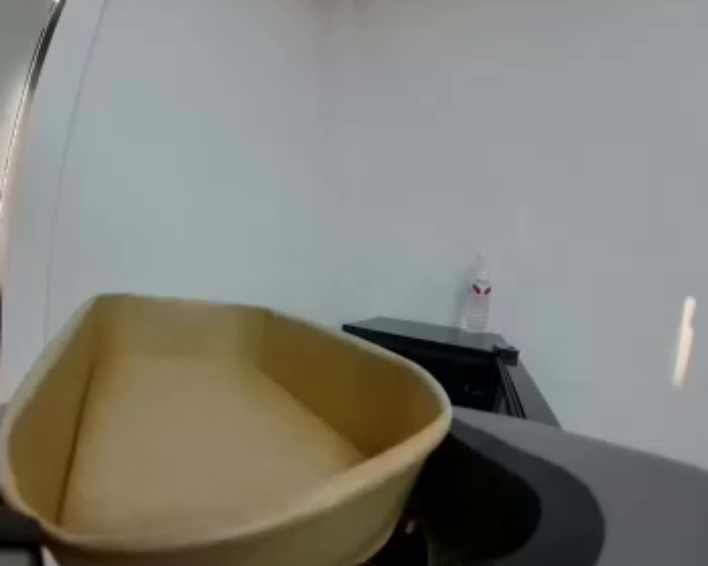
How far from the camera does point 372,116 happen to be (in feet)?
3.730

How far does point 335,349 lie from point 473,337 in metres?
0.759

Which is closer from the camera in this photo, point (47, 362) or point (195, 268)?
point (47, 362)

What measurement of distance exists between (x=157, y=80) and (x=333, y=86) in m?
0.800

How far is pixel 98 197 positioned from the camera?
489 mm

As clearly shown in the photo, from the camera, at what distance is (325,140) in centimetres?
118.7

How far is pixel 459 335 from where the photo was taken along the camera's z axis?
2.714 feet

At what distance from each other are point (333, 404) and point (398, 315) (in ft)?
3.207

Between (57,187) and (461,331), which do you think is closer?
(57,187)

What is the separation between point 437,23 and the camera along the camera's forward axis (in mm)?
1001

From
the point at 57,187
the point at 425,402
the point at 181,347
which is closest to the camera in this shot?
the point at 425,402

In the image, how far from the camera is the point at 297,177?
1.083 metres

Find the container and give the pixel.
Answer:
(203,455)

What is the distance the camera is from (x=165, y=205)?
641mm

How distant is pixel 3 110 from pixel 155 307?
2.250 ft

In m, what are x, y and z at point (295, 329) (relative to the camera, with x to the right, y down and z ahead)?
(-0.030, 0.024, 0.157)

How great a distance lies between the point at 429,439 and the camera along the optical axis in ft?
0.251

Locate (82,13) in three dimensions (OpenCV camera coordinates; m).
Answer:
(-0.558, -0.638, 0.359)
